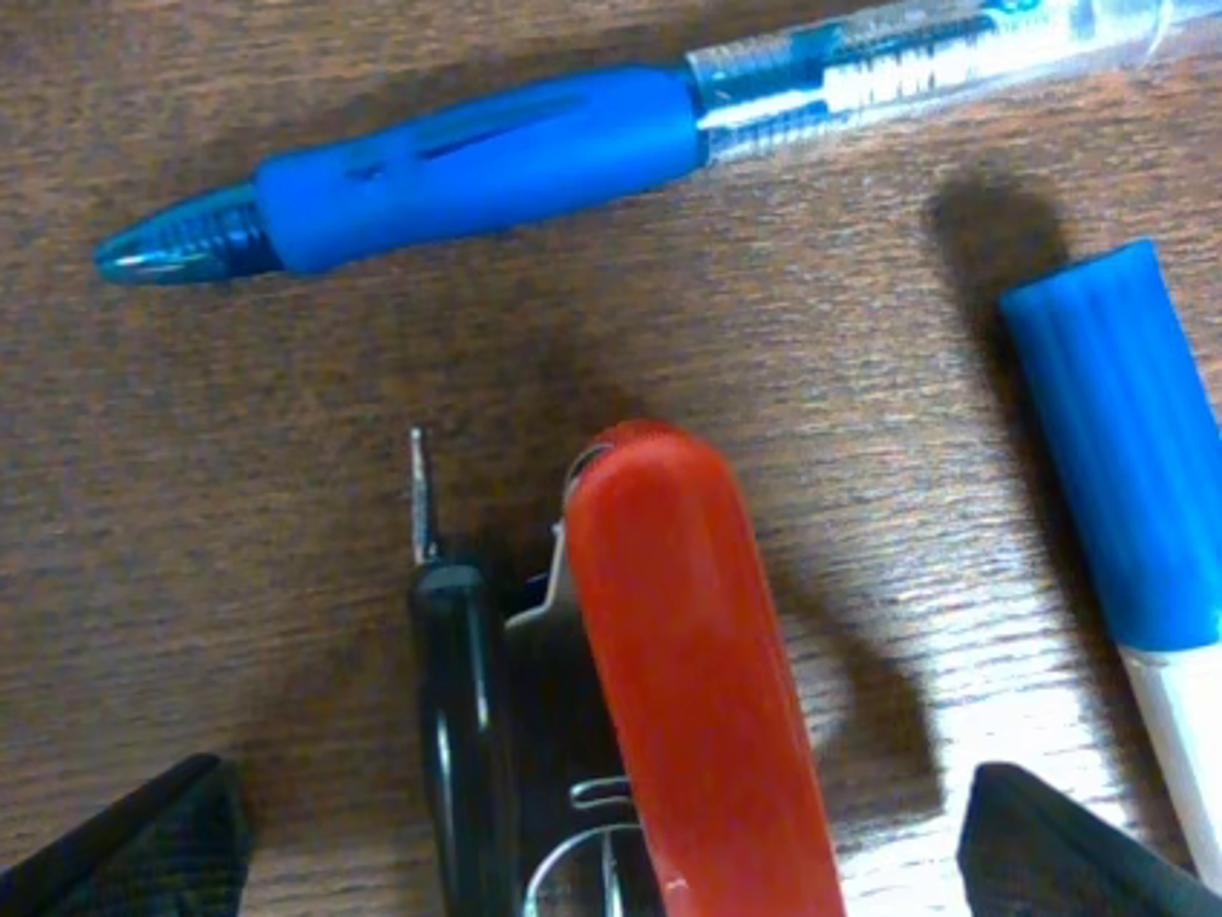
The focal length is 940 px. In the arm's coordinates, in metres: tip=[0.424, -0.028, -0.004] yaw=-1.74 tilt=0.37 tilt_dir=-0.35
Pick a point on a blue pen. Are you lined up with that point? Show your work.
Blue pen: at (1073, 10)
Going straight down, the gripper lands at: (606, 802)
Error right in the picture ≈ 0.044 m
Error up in the picture ≈ 0.079 m
Picture right, in the arm's axes = (cos(yaw), sin(yaw)) = (cos(-1.74), sin(-1.74)) = (-0.168, -0.986)
Picture up, in the arm's axes = (-sin(yaw), cos(yaw)) = (0.986, -0.168)
Move = error right × picture right + error up × picture up = 0.044 × (-0.168, -0.986) + 0.079 × (0.986, -0.168) = (0.071, -0.057) m
New position = tip + move = (0.424, -0.028) + (0.071, -0.057) = (0.495, -0.085) m
Distance to move = √(0.071² + (-0.057)²) = 0.091 m
Lined up (within 0.02 m)? 0.091 ≥ 0.02, so no
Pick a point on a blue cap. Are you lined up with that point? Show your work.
Blue cap: at (1099, 341)
Going straight down, the gripper lands at: (606, 802)
Error right in the picture ≈ 0.047 m
Error up in the picture ≈ 0.047 m
Picture right, in the arm's axes = (cos(yaw), sin(yaw)) = (cos(-1.74), sin(-1.74)) = (-0.168, -0.986)
Picture up, in the arm's axes = (-sin(yaw), cos(yaw)) = (0.986, -0.168)
Move = error right × picture right + error up × picture up = 0.047 × (-0.168, -0.986) + 0.047 × (0.986, -0.168) = (0.038, -0.054) m
New position = tip + move = (0.424, -0.028) + (0.038, -0.054) = (0.462, -0.082) m
Distance to move = √(0.038² + (-0.054)²) = 0.066 m
Lined up (within 0.02 m)? 0.066 ≥ 0.02, so no
